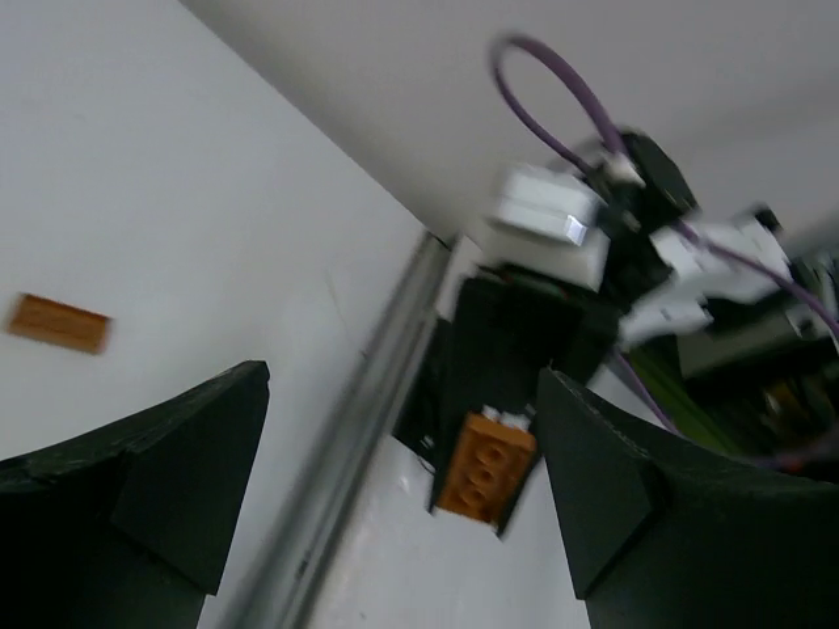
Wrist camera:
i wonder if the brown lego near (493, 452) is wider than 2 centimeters Yes
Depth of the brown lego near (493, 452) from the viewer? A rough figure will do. Around 25 centimeters.
